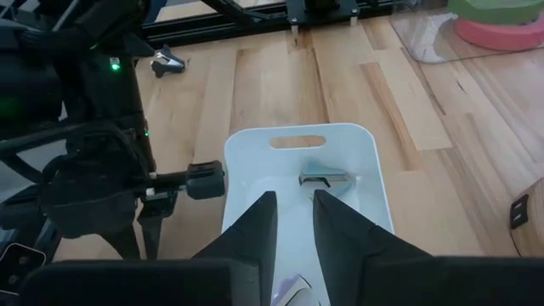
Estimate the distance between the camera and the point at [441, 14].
0.478m or so.
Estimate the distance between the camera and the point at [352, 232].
0.071m or so.
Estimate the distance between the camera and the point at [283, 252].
0.272m or so.
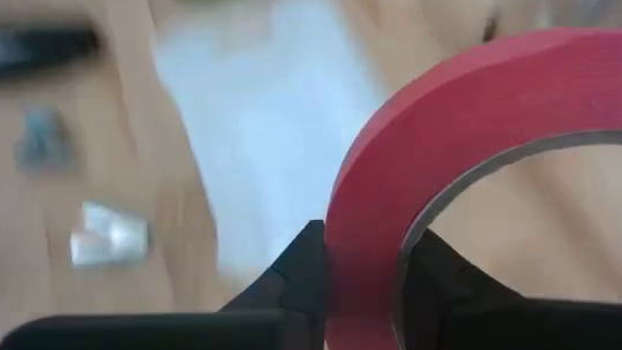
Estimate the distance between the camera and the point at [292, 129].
0.339m or so.
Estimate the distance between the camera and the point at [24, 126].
0.367m or so.
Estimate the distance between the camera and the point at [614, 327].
0.035m or so.
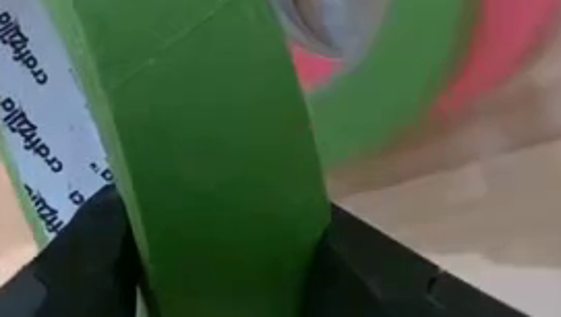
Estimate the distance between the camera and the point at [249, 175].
0.086m or so.
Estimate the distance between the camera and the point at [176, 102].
0.082m or so.
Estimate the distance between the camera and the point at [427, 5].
0.197m or so.
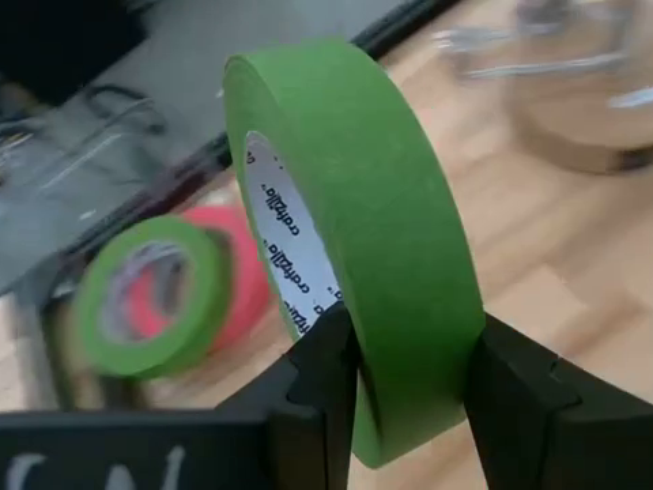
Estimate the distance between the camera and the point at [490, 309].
0.297m or so.
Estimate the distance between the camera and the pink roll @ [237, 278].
0.343m or so.
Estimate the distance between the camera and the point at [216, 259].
0.332m or so.
